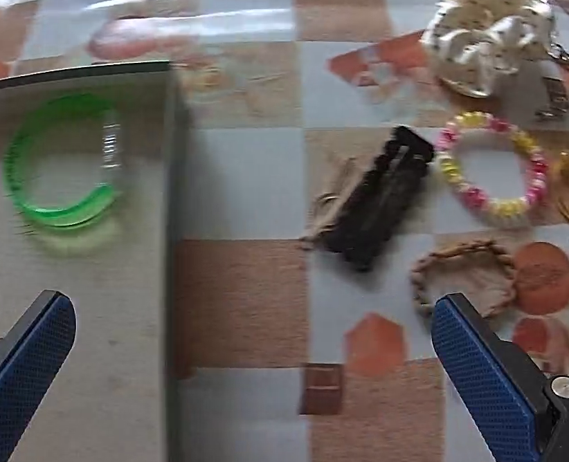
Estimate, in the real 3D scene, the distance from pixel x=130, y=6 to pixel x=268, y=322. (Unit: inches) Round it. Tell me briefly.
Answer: Looks like 9 in.
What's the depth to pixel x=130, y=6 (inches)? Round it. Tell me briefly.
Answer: 10 in from the camera.
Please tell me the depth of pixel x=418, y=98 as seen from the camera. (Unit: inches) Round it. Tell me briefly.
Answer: Looks like 9 in.
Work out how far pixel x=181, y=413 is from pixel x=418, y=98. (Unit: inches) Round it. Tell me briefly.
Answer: Roughly 9 in in a straight line.
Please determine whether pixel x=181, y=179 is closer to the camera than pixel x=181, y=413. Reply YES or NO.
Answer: NO.
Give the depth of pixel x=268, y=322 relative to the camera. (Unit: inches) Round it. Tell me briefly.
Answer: I'd say 8 in.
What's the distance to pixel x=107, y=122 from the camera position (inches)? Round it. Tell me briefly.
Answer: It's roughly 8 in from the lens.
